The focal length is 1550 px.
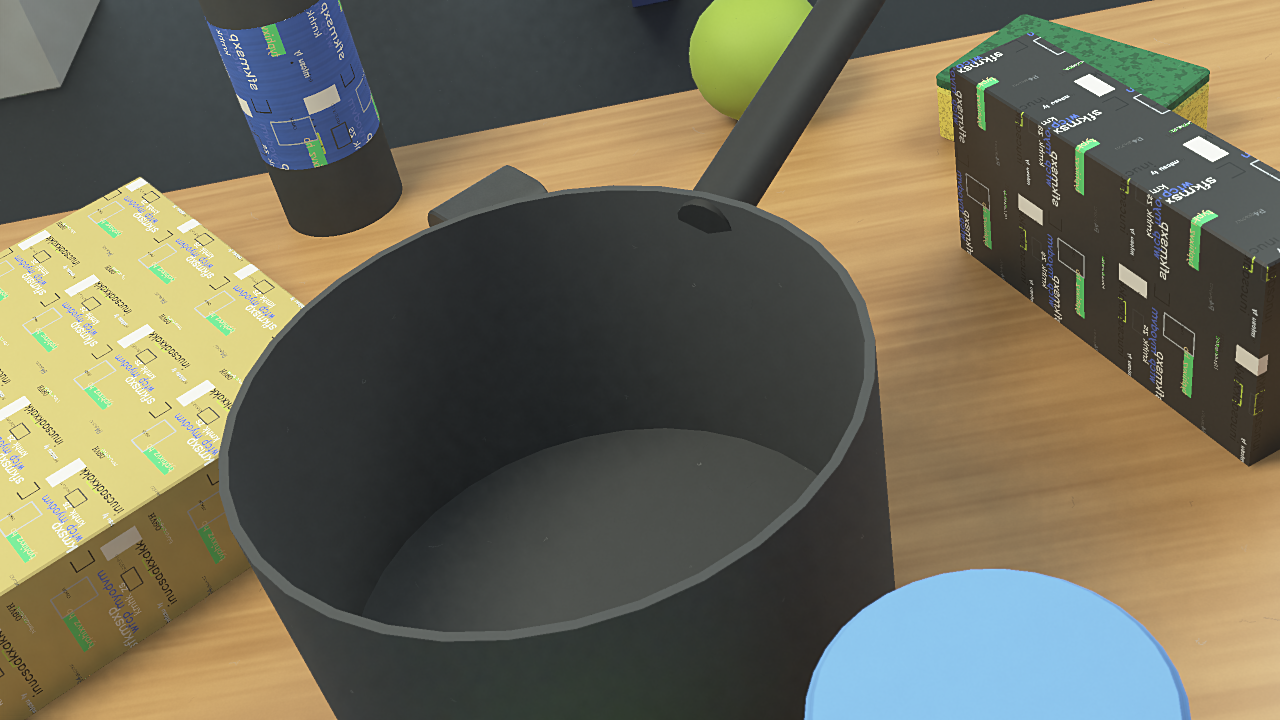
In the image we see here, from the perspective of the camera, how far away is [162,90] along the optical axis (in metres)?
2.815

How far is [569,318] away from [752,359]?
0.070m

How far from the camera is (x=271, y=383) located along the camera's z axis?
503 mm

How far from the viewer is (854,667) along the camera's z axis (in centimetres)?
32.7

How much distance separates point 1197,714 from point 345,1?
2.708 metres

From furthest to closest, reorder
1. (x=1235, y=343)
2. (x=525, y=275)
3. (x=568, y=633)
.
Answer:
(x=525, y=275) → (x=1235, y=343) → (x=568, y=633)

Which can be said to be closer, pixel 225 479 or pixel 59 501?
pixel 225 479

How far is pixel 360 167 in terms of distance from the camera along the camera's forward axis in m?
0.745

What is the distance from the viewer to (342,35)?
716 mm

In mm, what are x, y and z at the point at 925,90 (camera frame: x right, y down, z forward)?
(140, -132, 761)

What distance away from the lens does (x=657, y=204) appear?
53.5cm

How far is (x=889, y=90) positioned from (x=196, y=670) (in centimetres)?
42.8

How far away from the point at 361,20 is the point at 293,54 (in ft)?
7.434

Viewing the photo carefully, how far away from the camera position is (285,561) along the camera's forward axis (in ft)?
1.632

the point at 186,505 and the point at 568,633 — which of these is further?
the point at 186,505

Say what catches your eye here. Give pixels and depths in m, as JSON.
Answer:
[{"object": "box", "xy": [1127, 232], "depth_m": 0.544}]

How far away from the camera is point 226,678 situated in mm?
554

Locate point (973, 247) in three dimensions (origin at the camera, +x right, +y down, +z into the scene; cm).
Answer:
(14.0, -4.7, 65.1)
